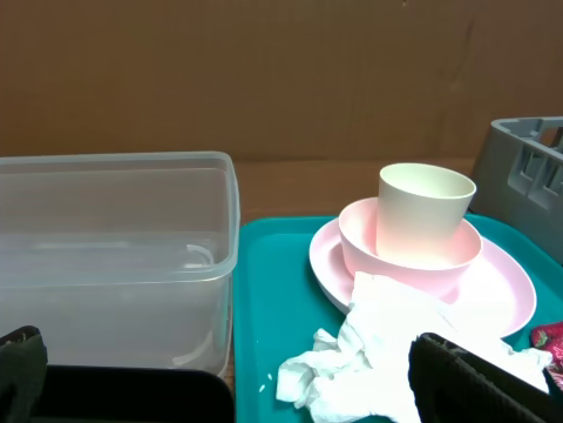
**Which way should the gripper move sideways to back away from the cup seen at (426, 212), right or left, from the camera's view?**
left

**Swinging the camera left or right would put the cup seen at (426, 212) farther from the centre of view. Which is it?**
left

